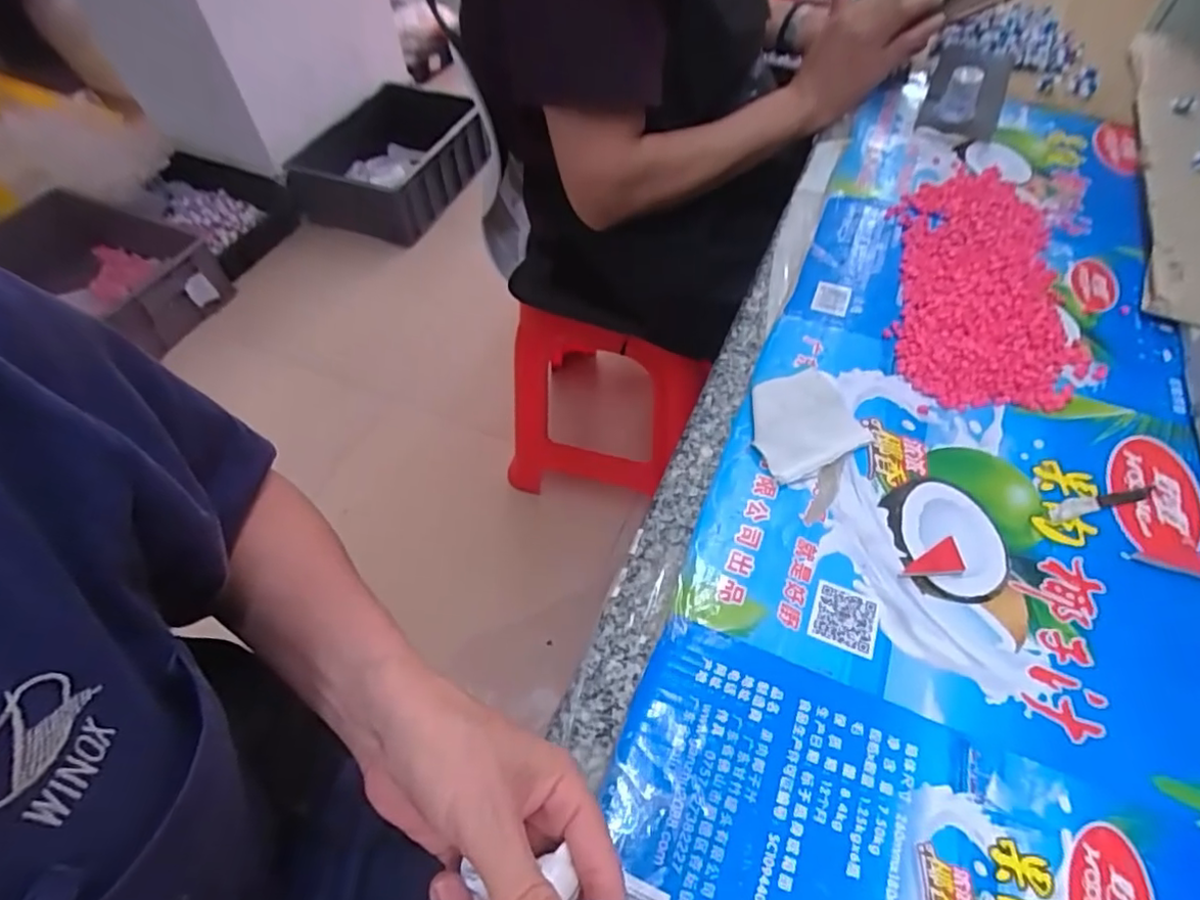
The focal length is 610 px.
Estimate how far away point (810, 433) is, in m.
0.411
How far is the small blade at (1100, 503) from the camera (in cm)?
38.3
